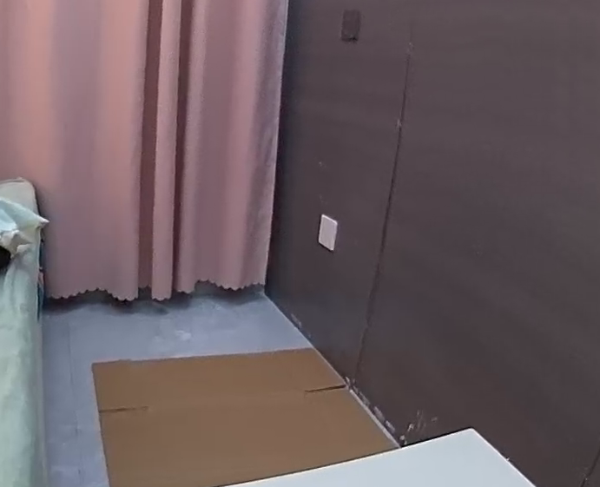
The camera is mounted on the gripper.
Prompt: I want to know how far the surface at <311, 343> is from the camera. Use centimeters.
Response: approximately 167 cm

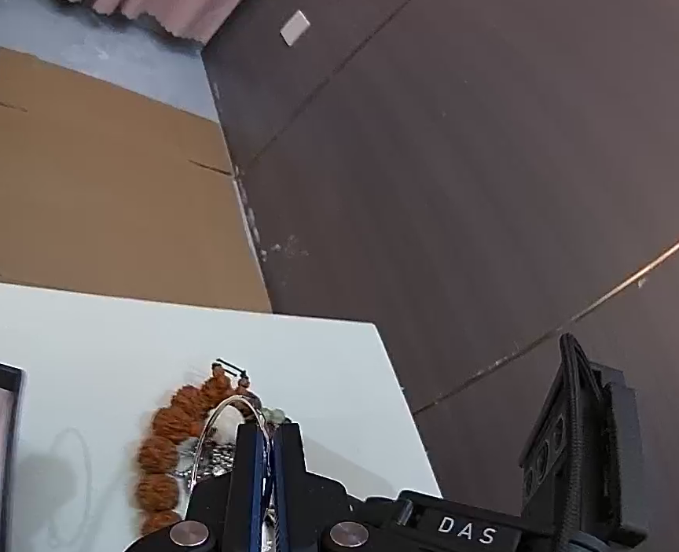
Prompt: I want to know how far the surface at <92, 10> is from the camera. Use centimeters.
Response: approximately 123 cm

